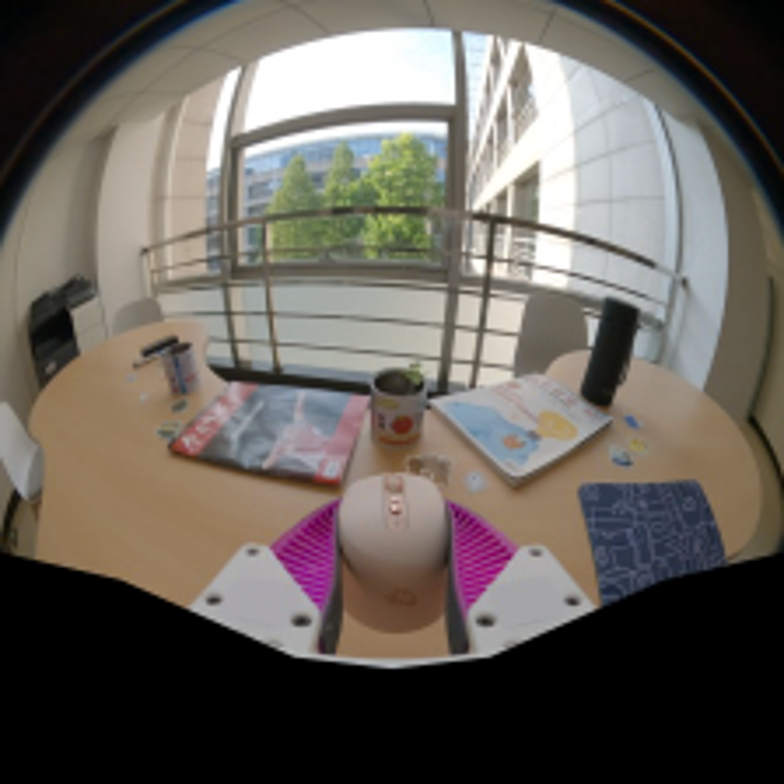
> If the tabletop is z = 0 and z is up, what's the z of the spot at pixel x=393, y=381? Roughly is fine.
Its height is 0.08m.
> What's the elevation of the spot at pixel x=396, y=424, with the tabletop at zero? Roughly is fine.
It's 0.04m up.
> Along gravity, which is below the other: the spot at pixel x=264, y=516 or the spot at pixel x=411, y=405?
The spot at pixel x=264, y=516 is lower.
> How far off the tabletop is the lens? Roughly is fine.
The camera is at 0.27m.
